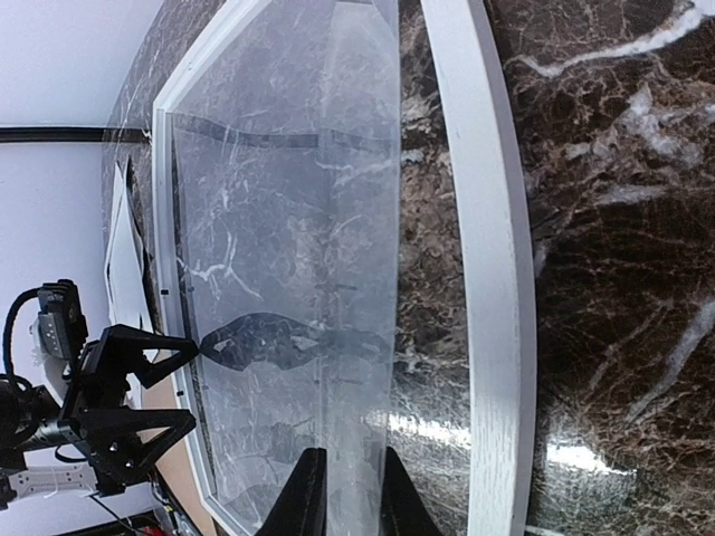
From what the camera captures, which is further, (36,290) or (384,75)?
(36,290)

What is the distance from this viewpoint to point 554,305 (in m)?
0.101

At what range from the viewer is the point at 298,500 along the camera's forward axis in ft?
0.218

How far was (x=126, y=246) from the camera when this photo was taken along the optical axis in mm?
526

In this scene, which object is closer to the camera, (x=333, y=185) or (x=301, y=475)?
(x=301, y=475)

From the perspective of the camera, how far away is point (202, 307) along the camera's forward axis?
293 millimetres

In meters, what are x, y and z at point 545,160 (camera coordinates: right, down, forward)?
(0.058, -0.032, 0.099)

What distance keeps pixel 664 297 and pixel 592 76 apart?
6.4cm

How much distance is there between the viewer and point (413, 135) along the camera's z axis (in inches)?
5.23

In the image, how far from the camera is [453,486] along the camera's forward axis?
0.130 m

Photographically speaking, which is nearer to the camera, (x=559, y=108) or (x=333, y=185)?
(x=559, y=108)

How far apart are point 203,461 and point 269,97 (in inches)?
13.36

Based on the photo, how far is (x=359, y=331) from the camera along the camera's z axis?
16.2 cm

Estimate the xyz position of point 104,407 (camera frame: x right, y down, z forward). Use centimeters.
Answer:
(-19.2, 10.9, 24.7)

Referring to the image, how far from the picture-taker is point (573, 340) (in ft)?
0.317

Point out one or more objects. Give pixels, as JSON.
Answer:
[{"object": "clear sheet", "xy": [279, 223]}]

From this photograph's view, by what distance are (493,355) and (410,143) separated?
0.080m

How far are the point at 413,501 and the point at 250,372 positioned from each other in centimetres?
19.6
